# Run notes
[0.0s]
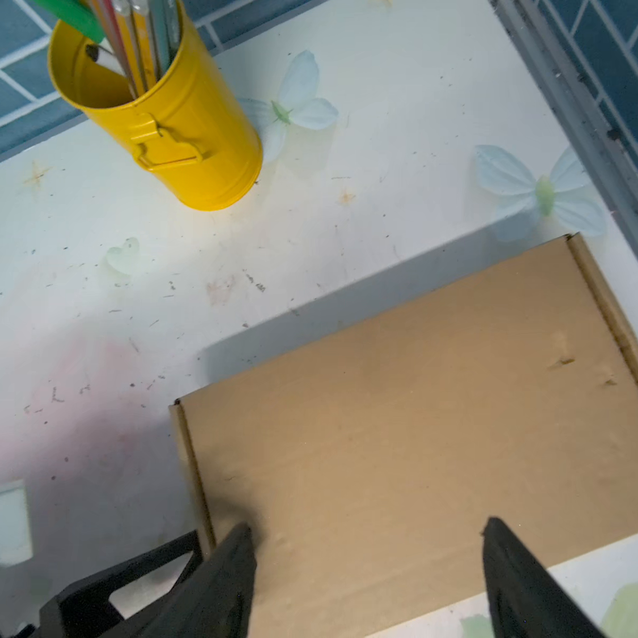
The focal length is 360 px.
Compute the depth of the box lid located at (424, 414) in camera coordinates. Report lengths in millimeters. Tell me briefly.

The camera is 218 mm from the box lid located at (424, 414).

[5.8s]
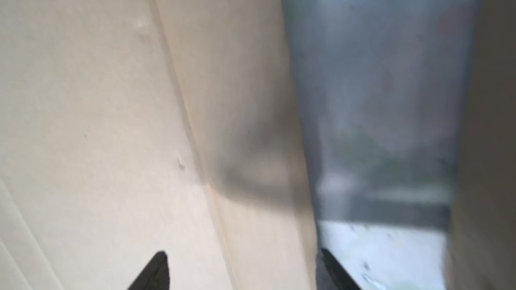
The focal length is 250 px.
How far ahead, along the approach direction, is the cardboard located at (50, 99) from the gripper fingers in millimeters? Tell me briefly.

The cardboard located at (50, 99): 57 mm.

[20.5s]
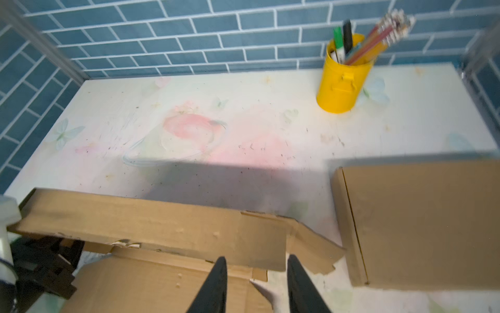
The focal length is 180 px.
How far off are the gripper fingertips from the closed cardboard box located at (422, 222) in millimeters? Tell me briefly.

The gap is 290 mm.

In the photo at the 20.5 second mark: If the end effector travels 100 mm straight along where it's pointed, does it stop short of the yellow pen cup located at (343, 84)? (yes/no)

Yes

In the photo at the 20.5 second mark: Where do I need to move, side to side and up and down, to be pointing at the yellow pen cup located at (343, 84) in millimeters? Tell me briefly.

Shift 181 mm to the right and 62 mm up.

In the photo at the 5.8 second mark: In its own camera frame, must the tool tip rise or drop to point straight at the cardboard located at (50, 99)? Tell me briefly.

Shift up.

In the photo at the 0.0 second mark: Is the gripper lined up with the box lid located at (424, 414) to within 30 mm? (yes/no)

No

